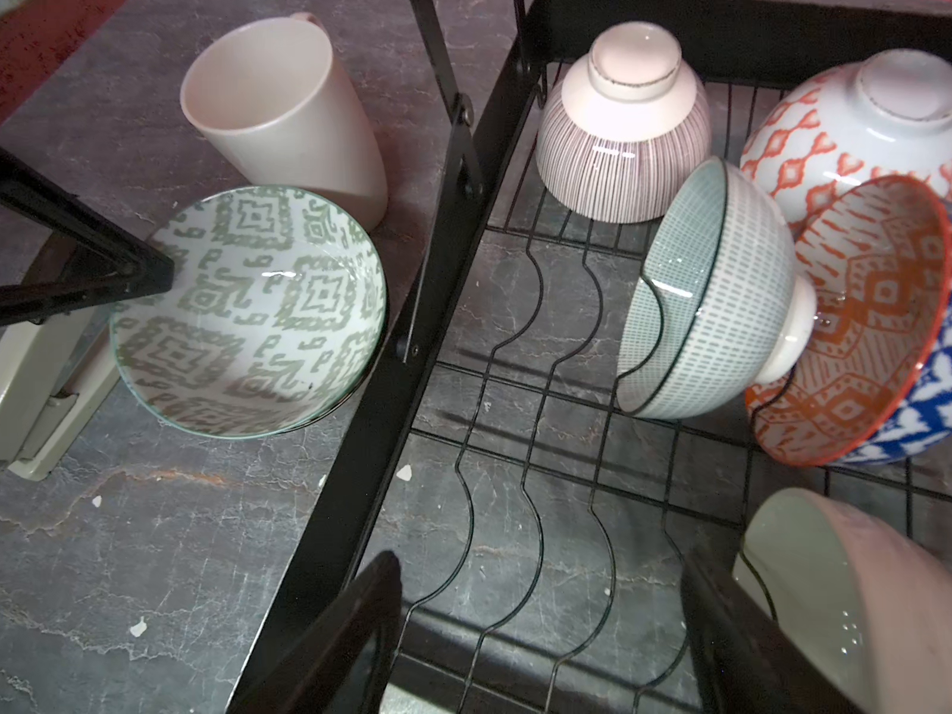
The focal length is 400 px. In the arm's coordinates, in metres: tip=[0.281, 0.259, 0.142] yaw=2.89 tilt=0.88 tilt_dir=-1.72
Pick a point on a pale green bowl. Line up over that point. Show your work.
Pale green bowl: at (713, 296)
Where the gripper would land: (563, 550)
Error right in the picture ≈ 0.059 m
Error up in the picture ≈ 0.076 m
Picture right, in the arm's axes = (cos(yaw), sin(yaw)) = (cos(2.89), sin(2.89)) = (-0.969, 0.249)
Picture up, in the arm's axes = (-sin(yaw), cos(yaw)) = (-0.249, -0.969)
Move = error right × picture right + error up × picture up = 0.059 × (-0.969, 0.249) + 0.076 × (-0.249, -0.969) = (-0.076, -0.059) m
Goal = tip + move = (0.281, 0.259) + (-0.076, -0.059) = (0.205, 0.200) m
Distance to move = √((-0.076)² + (-0.059)²) = 0.096 m
Lined up already (within 0.02 m)? 0.096 ≥ 0.02, so no
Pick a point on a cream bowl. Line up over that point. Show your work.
Cream bowl: at (898, 606)
Where the gripper would land: (563, 550)
Error right in the picture ≈ 0.090 m
Error up in the picture ≈ -0.008 m
Picture right, in the arm's axes = (cos(yaw), sin(yaw)) = (cos(2.89), sin(2.89)) = (-0.969, 0.249)
Picture up, in the arm's axes = (-sin(yaw), cos(yaw)) = (-0.249, -0.969)
Move = error right × picture right + error up × picture up = 0.090 × (-0.969, 0.249) + (-0.008) × (-0.249, -0.969) = (-0.085, 0.030) m
Goal = tip + move = (0.281, 0.259) + (-0.085, 0.030) = (0.196, 0.289) m
Distance to move = √((-0.085)² + 0.030²) = 0.090 m
Lined up already (within 0.02 m)? 0.090 ≥ 0.02, so no
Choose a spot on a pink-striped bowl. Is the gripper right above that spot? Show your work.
Pink-striped bowl: at (620, 155)
Where the gripper would land: (563, 550)
Error right in the picture ≈ 0.042 m
Error up in the picture ≈ 0.187 m
Picture right, in the arm's axes = (cos(yaw), sin(yaw)) = (cos(2.89), sin(2.89)) = (-0.969, 0.249)
Picture up, in the arm's axes = (-sin(yaw), cos(yaw)) = (-0.249, -0.969)
Move = error right × picture right + error up × picture up = 0.042 × (-0.969, 0.249) + 0.187 × (-0.249, -0.969) = (-0.087, -0.171) m
Goal = tip + move = (0.281, 0.259) + (-0.087, -0.171) = (0.194, 0.088) m
Distance to move = √((-0.087)² + (-0.171)²) = 0.192 m
Lined up (within 0.02 m)? 0.192 ≥ 0.02, so no
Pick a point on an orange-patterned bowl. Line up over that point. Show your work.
Orange-patterned bowl: at (838, 135)
Where the gripper would land: (563, 550)
Error right in the picture ≈ 0.149 m
Error up in the picture ≈ 0.180 m
Picture right, in the arm's axes = (cos(yaw), sin(yaw)) = (cos(2.89), sin(2.89)) = (-0.969, 0.249)
Picture up, in the arm's axes = (-sin(yaw), cos(yaw)) = (-0.249, -0.969)
Move = error right × picture right + error up × picture up = 0.149 × (-0.969, 0.249) + 0.180 × (-0.249, -0.969) = (-0.189, -0.137) m
Goal = tip + move = (0.281, 0.259) + (-0.189, -0.137) = (0.092, 0.122) m
Distance to move = √((-0.189)² + (-0.137)²) = 0.233 m
Lined up already (within 0.02 m)? 0.233 ≥ 0.02, so no
